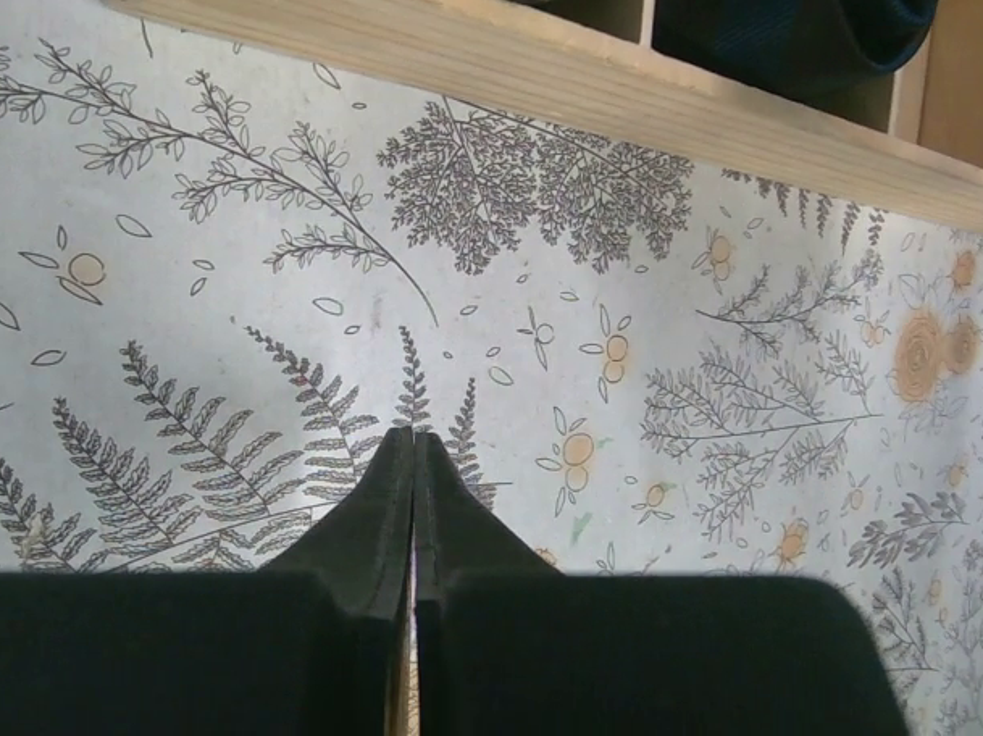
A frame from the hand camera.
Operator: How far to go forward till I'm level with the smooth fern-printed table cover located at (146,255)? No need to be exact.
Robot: The remaining forward travel before the fingers are even with the smooth fern-printed table cover located at (146,255) is 4 centimeters.
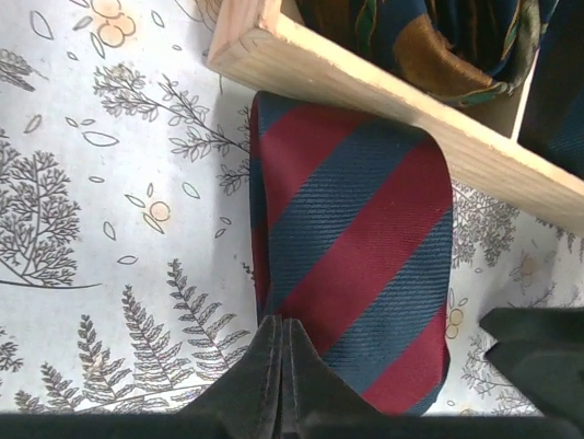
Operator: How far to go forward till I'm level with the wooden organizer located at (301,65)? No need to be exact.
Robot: The remaining forward travel before the fingers are even with the wooden organizer located at (301,65) is 7 centimeters.
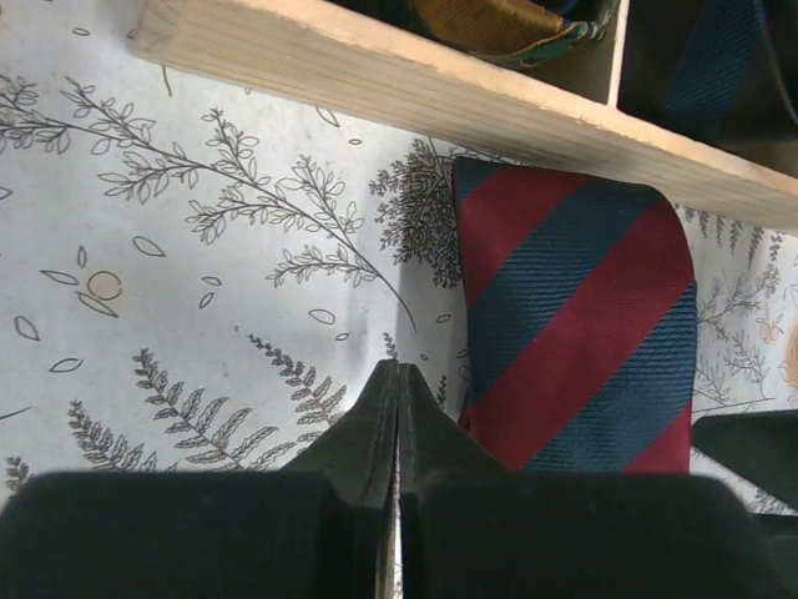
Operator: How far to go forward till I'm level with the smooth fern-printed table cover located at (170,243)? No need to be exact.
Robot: The remaining forward travel before the fingers are even with the smooth fern-printed table cover located at (170,243) is 2 centimeters.
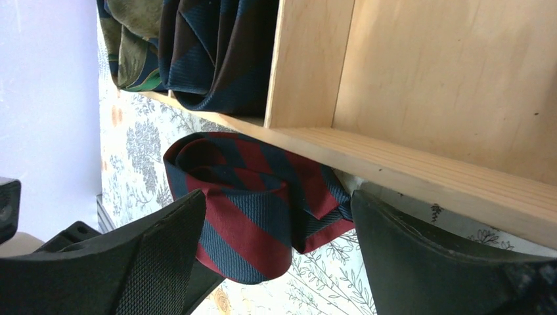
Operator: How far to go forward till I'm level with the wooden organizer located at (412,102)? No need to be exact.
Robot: The remaining forward travel before the fingers are even with the wooden organizer located at (412,102) is 2 centimeters.
